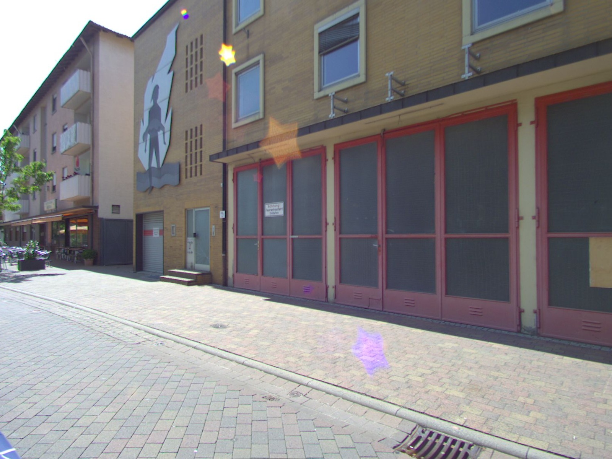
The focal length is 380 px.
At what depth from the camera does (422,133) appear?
23.5ft

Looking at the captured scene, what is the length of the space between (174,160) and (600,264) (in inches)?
484

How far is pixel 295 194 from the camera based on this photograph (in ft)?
30.6

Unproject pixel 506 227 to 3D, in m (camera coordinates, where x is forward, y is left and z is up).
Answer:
(6.18, -3.10, 0.03)

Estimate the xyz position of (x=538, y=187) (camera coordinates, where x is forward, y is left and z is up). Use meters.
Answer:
(5.85, -3.39, 0.60)

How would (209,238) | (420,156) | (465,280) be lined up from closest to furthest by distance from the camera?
(465,280)
(420,156)
(209,238)

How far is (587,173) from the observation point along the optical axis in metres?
5.47

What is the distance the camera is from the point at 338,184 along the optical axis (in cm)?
837

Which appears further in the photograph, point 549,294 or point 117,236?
point 117,236

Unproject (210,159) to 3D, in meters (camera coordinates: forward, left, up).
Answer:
(11.92, 3.03, 2.17)

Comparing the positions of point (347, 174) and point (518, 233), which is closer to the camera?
point (518, 233)

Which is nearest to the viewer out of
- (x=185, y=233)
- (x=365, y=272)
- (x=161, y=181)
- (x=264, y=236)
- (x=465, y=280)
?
(x=465, y=280)

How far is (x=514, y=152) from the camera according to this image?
6.06m

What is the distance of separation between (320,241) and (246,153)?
318 cm

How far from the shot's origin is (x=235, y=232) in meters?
11.0

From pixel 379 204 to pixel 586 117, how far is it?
11.0ft

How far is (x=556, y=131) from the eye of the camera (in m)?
5.72

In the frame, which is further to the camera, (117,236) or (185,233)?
(117,236)

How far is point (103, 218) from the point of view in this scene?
19.8 meters

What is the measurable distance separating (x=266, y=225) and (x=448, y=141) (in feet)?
16.3

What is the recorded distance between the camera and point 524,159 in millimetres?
5966

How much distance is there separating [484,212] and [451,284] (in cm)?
130

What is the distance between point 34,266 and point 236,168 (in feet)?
42.8
